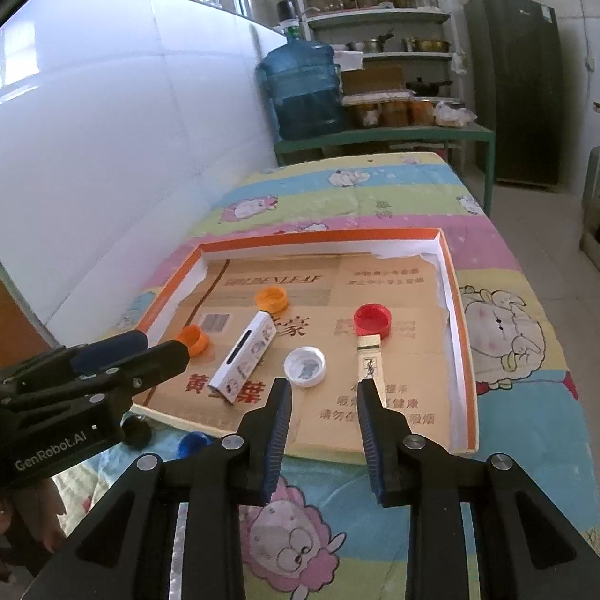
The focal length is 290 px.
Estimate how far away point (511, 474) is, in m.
0.06
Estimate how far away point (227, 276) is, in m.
0.34
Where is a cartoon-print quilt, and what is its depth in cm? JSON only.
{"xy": [322, 539], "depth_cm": 13.1}
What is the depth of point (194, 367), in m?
0.24
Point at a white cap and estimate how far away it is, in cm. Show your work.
Location: (304, 364)
Opposite edges: (284, 367), (325, 367)
Apparent size = 325 − 284 = 41 px
Real size ≈ 3.1 cm
Distance from the camera = focal length × real size ÷ apparent size = 290 × 3.1 ÷ 41 = 21.9 cm
